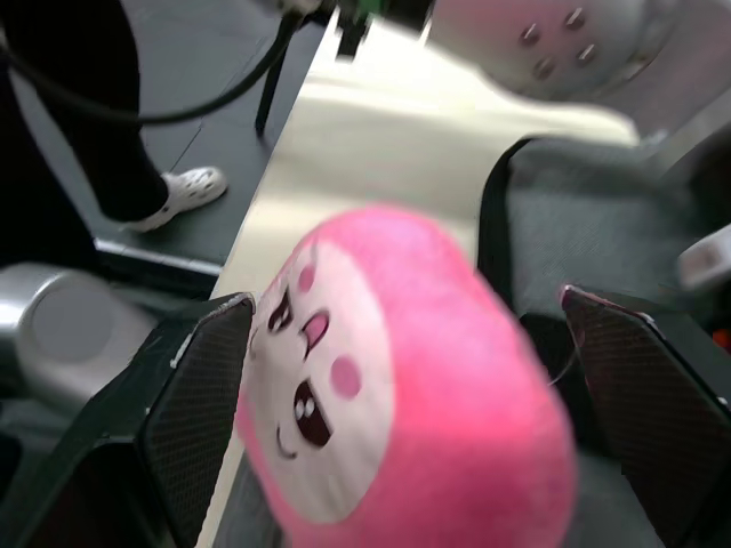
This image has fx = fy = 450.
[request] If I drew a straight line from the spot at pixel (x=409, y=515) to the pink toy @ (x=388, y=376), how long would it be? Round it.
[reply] Around 2 cm
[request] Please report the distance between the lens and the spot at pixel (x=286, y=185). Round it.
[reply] Around 21 cm
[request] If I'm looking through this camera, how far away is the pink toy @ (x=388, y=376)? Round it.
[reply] Around 8 cm
